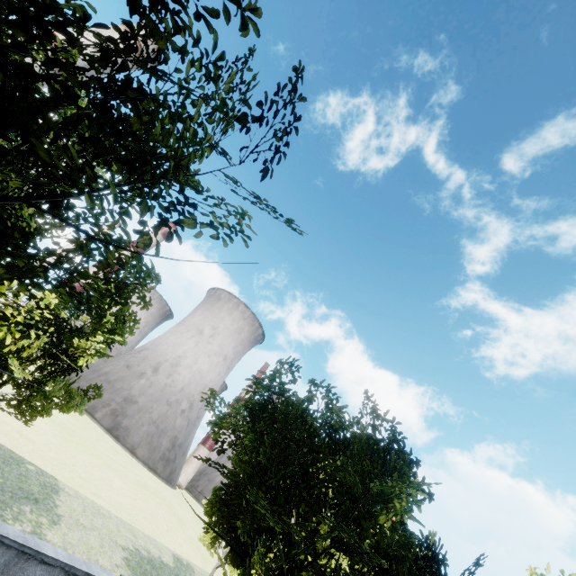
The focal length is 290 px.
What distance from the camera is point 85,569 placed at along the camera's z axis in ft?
7.41

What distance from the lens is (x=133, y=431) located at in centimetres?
5850

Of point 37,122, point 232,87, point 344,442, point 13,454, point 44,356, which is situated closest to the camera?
point 37,122

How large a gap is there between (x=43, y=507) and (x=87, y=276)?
15093mm

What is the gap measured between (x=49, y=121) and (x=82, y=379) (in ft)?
252

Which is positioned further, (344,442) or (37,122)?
(344,442)

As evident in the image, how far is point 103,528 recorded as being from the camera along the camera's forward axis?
16.1 m

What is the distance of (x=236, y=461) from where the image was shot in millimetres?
8844

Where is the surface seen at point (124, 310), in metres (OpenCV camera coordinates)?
(-6.22, 0.84, 10.96)

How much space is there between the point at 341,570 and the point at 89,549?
12.1 meters

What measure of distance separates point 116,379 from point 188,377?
15553 millimetres

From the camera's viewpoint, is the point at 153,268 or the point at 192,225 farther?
the point at 192,225

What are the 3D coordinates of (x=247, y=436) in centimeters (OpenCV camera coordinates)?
(-141, 523, 1011)

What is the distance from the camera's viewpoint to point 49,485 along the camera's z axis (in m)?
15.5

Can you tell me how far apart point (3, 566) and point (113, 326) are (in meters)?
9.81

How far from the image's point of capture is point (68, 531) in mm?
12938

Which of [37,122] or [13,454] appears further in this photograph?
[13,454]

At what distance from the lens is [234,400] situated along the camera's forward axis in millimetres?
12297

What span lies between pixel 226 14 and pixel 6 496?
17.6 meters

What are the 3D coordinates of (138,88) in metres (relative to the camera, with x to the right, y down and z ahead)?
(-1.57, -2.08, 3.01)

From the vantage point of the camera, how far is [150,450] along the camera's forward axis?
59.6m

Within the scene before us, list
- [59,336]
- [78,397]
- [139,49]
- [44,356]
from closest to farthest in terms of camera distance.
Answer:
[59,336], [44,356], [78,397], [139,49]

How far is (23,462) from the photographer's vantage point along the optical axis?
15438 millimetres
